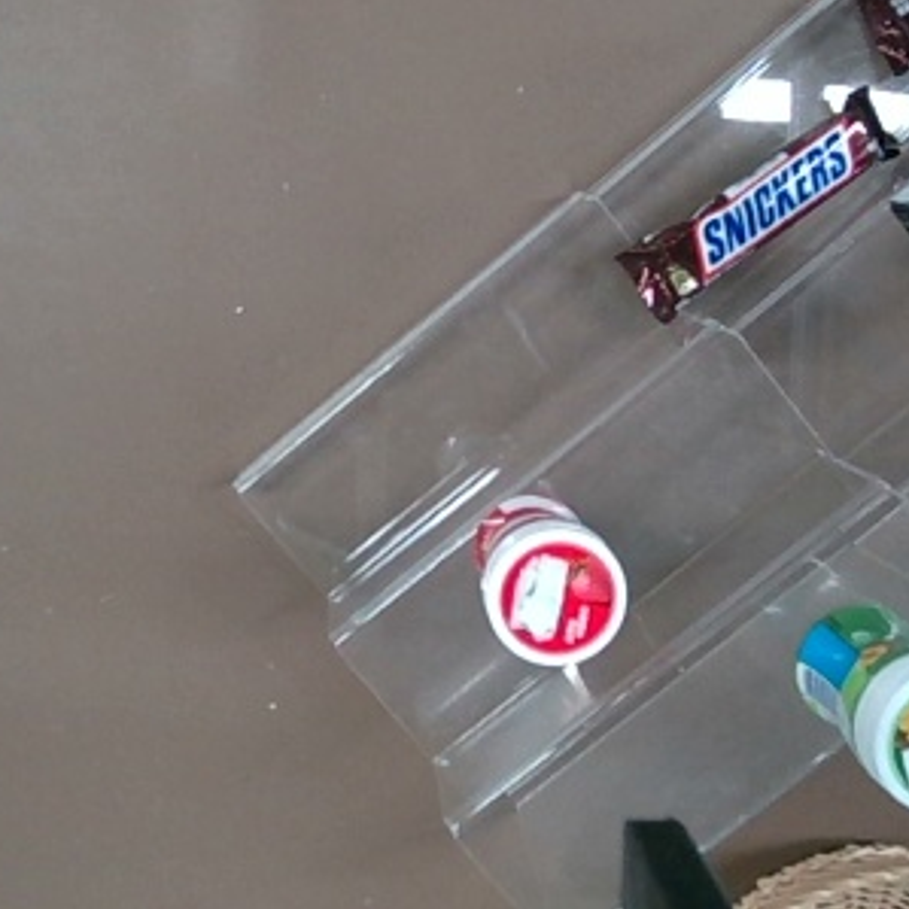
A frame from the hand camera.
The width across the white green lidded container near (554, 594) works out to 5 cm.
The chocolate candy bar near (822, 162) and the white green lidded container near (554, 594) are 23 cm apart.
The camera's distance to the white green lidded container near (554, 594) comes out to 41 cm.
